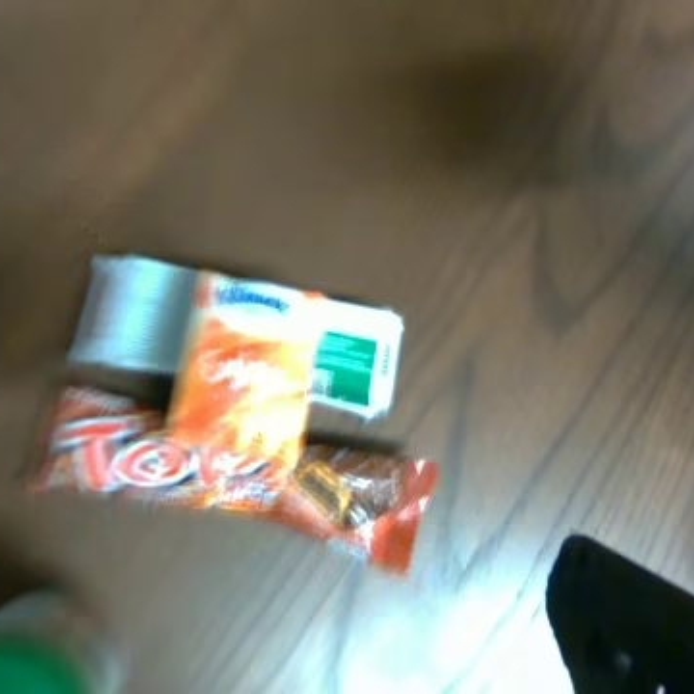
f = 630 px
tool tip to the packet located at x=351, y=498 - 20.3 centimeters
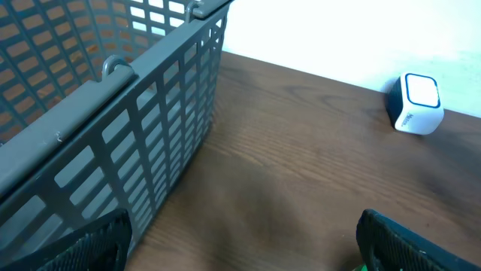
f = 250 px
tool tip to the basket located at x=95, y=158 - 10.8 centimeters
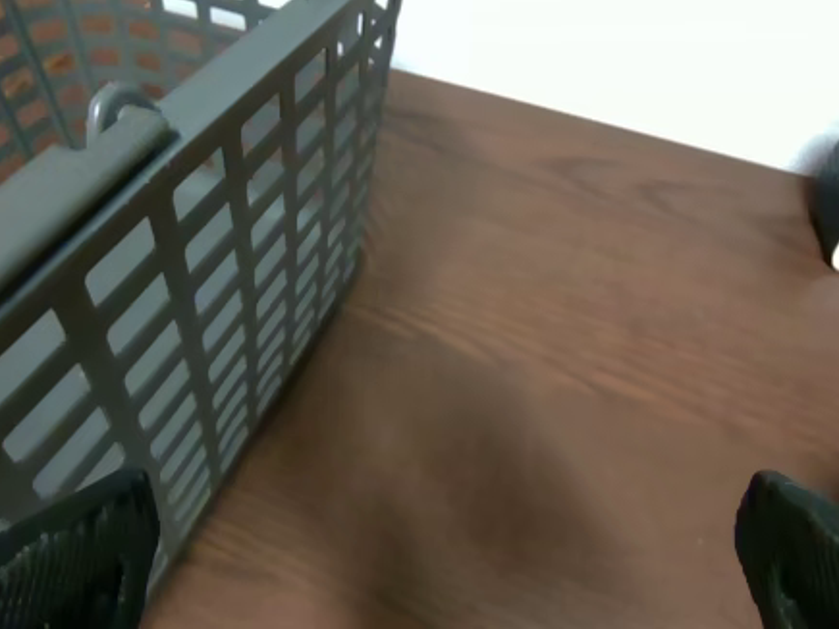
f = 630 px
tool tip to the basket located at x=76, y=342 - 11.4 centimeters
